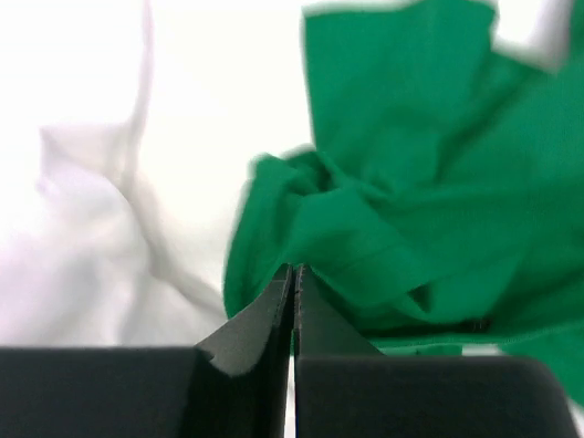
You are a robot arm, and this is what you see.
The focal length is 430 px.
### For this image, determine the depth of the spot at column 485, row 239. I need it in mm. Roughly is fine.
178 mm

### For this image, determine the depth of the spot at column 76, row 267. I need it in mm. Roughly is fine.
211 mm

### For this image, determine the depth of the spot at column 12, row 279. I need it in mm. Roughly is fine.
188 mm

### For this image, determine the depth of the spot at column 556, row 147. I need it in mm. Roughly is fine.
175 mm

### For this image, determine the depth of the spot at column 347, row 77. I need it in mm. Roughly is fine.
221 mm

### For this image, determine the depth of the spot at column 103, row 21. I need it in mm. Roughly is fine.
220 mm

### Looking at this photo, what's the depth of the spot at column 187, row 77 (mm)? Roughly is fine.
244 mm

